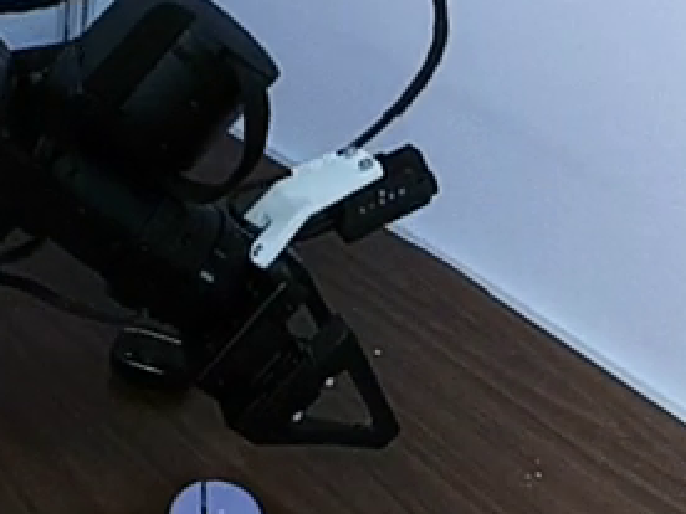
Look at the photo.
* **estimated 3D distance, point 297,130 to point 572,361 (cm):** 33.3
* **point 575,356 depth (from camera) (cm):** 65.0
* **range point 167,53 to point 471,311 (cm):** 40.2
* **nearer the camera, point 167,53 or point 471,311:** point 167,53
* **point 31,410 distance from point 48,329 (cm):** 7.5
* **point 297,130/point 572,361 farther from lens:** point 297,130
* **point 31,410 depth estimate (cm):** 48.0
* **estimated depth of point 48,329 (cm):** 53.9
